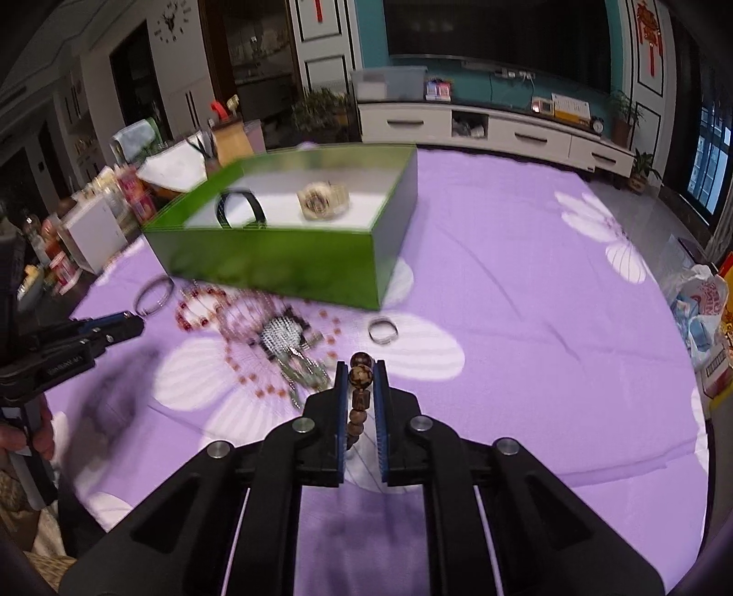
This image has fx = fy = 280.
Checking the beads located at 358,396 against the surface at 354,152, the farther from the camera turns out to be the surface at 354,152.
Measured from the camera, the surface at 478,471 is 2.4 in away.
Depth-wise, of the surface at 433,66 and the surface at 510,462, the nearer is the surface at 510,462.
The actual distance between the surface at 579,379 and the beads located at 358,396 is close to 6.5 in.
The z-distance from the camera to the surface at 579,379 is 6.1 in.
Depth-wise, the surface at 531,149 exceeds the surface at 212,337 by 47.3 in.
